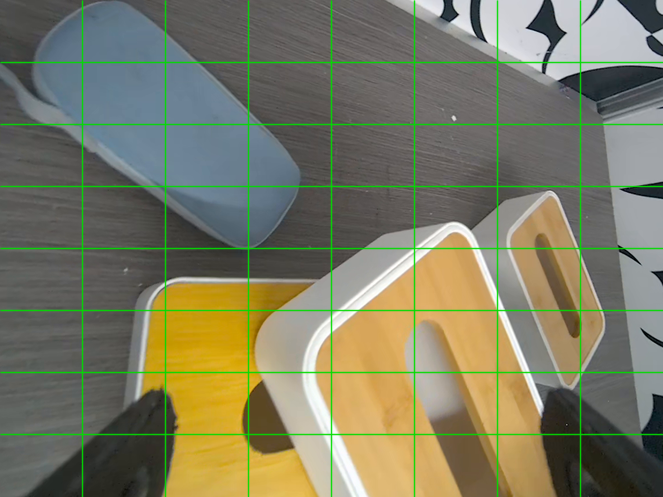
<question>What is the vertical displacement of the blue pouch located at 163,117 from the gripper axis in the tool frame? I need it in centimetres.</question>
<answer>up by 1.7</answer>
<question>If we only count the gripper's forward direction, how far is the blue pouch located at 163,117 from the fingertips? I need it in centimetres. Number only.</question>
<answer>17.9</answer>
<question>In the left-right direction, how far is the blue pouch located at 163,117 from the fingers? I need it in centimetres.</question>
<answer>left by 12.0</answer>
